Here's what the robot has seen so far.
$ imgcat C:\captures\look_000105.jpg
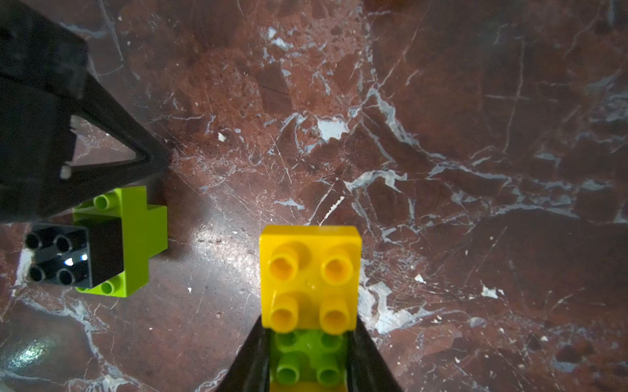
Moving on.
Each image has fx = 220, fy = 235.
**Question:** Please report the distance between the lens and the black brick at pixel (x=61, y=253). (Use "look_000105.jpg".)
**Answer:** 0.12 m.

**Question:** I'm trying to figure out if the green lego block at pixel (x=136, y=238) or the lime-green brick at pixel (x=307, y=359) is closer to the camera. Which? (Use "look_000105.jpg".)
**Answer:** The lime-green brick.

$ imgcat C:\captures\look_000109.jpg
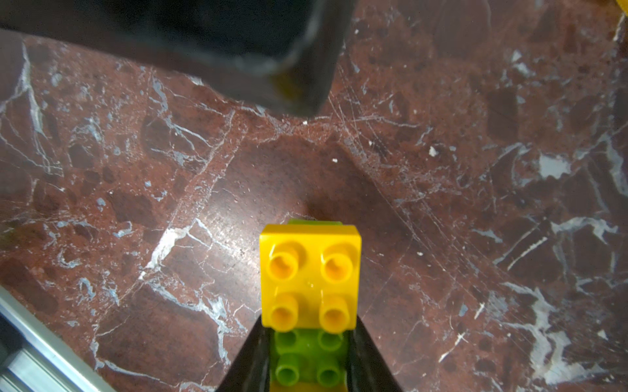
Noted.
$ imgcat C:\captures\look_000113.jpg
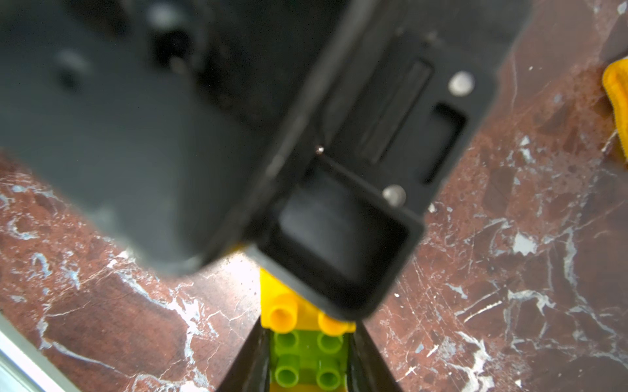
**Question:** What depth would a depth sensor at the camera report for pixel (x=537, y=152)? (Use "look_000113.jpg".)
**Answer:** 0.15 m.

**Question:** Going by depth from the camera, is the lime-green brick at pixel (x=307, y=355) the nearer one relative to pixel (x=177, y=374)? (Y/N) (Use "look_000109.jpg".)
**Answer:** Y.

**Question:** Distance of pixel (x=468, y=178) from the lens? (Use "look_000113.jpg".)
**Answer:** 0.15 m.

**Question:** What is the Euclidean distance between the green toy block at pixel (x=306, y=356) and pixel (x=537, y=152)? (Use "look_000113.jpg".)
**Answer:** 0.19 m.

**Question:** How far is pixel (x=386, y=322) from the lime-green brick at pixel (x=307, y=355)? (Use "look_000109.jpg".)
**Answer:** 0.10 m.

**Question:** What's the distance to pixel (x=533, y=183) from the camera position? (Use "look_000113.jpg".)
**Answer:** 0.15 m.

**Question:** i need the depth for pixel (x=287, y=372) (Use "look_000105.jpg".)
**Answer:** 0.08 m.

